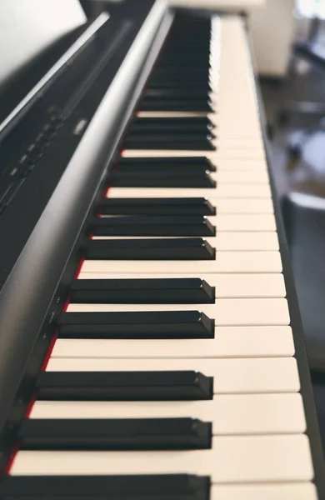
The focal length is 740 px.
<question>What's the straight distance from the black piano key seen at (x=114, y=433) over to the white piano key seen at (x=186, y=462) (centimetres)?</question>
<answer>The vector from the black piano key seen at (x=114, y=433) to the white piano key seen at (x=186, y=462) has a length of 3.9 cm.</answer>
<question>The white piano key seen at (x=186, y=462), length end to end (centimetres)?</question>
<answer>Tip to tip, the white piano key seen at (x=186, y=462) measures about 14.7 cm.</answer>
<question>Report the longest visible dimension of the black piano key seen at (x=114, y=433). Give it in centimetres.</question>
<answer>Measured along its longest side, the black piano key seen at (x=114, y=433) is about 9.6 cm.</answer>
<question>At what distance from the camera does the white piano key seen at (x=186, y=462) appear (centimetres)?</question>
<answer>As far as I can tell, the white piano key seen at (x=186, y=462) is 36.4 cm from the camera.</answer>
